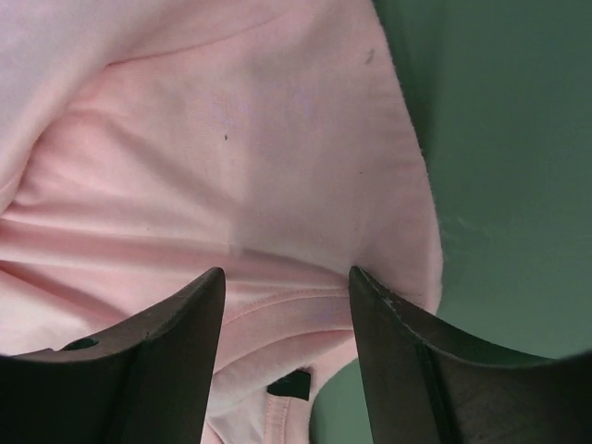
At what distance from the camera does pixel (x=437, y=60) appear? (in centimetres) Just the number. 11.3
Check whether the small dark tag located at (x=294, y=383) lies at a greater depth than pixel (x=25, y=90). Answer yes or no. yes
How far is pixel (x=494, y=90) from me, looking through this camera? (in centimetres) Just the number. 11.4
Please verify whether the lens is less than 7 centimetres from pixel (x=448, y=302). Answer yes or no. no
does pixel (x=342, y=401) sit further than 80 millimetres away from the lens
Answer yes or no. yes
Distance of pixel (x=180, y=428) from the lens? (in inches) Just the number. 3.5
